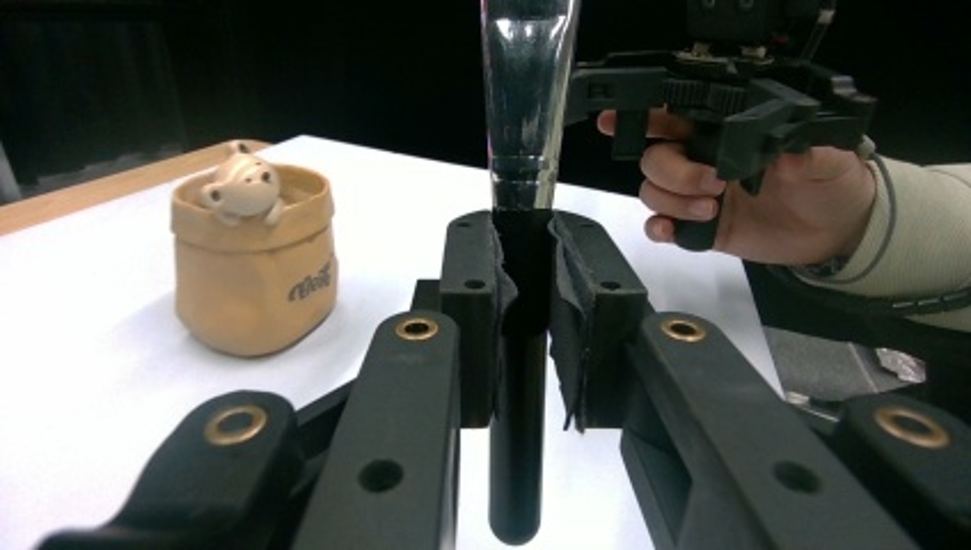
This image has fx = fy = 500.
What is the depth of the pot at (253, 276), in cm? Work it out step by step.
Real size ≈ 10.2 cm
Edges: (252, 151), (258, 355)
Size in pixels = √((258 − 252)² + (355 − 151)²) = 204 px
Depth = focal length × real size ÷ size in pixels = 500 × 10.2 ÷ 204 = 25.0 cm
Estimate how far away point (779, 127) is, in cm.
19.1
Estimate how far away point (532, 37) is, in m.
0.09
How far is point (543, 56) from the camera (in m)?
0.08
